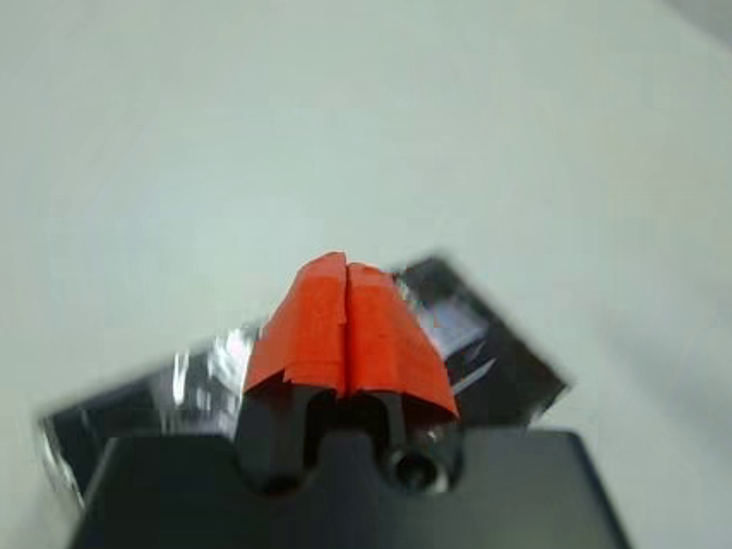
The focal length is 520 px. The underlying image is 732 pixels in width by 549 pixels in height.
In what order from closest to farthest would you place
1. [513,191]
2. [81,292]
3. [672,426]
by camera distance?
[81,292], [672,426], [513,191]

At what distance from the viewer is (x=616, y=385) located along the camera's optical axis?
19.2cm

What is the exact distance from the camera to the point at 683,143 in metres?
0.40

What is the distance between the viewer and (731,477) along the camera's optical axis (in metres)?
0.18

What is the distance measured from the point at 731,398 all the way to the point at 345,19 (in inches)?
11.54

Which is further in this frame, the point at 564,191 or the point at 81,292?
the point at 564,191

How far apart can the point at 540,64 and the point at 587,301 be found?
25.8cm

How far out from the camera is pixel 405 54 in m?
0.34

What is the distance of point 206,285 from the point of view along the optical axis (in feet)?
0.52

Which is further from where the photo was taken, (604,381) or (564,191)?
(564,191)

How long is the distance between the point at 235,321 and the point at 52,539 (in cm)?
7.2

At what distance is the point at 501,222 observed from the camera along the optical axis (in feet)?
0.79

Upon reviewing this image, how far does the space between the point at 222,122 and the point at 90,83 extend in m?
0.05

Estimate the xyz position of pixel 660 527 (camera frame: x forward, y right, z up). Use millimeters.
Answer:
(155, 90, -77)

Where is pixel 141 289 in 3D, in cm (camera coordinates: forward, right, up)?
(15.0, -6.6, -0.4)

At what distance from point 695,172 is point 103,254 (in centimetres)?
38.0

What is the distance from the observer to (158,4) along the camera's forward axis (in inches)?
10.62

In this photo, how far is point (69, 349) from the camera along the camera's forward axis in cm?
12.9

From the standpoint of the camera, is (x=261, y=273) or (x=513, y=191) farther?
(x=513, y=191)

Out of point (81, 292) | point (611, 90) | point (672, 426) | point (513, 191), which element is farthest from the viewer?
point (611, 90)

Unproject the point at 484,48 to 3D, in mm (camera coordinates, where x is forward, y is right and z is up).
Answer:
(390, 85, 161)

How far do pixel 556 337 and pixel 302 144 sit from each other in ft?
0.43

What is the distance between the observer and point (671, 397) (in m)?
0.20
